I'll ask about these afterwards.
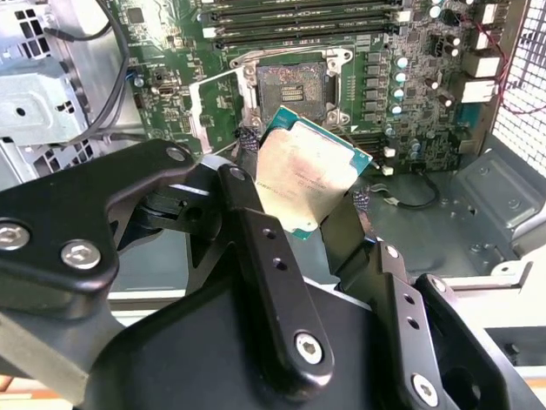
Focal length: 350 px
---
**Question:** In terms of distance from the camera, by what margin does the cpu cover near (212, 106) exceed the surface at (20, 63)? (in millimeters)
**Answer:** Around 75 millimetres.

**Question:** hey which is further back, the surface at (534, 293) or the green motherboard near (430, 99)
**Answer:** The green motherboard near (430, 99).

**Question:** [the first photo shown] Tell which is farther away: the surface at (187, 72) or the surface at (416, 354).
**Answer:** The surface at (187, 72).

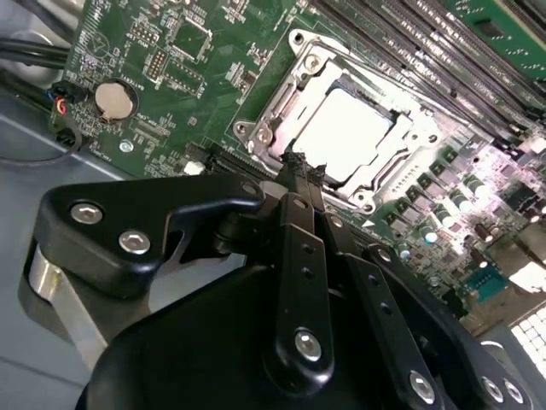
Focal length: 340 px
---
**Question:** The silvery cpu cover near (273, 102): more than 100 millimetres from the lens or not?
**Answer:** Yes.

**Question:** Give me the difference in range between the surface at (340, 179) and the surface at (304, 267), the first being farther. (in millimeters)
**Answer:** Around 115 millimetres.

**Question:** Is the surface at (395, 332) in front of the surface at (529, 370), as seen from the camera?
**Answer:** Yes.

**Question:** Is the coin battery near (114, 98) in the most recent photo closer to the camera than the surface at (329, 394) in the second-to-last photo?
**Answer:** No.

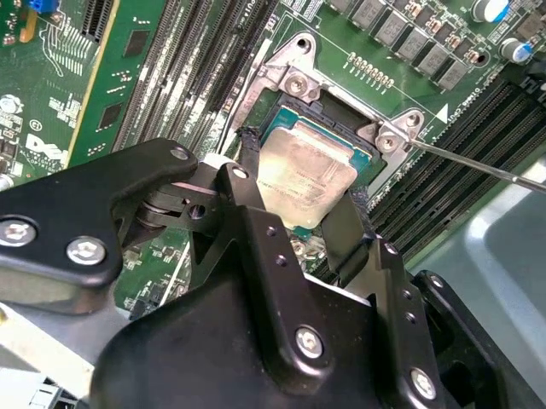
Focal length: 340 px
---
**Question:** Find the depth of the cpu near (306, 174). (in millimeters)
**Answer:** Around 145 millimetres.

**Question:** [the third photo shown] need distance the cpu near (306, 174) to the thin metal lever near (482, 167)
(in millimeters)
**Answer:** Around 64 millimetres.

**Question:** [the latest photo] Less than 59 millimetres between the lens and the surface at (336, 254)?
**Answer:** No.

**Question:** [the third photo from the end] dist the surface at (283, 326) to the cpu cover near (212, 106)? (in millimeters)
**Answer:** Around 279 millimetres.

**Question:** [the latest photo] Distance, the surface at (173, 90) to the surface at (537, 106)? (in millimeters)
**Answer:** Around 148 millimetres.

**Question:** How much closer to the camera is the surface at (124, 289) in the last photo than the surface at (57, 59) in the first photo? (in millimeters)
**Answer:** 94 millimetres.

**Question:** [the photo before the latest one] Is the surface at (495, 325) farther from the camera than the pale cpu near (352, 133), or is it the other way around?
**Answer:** The surface at (495, 325).

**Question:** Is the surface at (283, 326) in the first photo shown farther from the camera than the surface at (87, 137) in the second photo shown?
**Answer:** No.

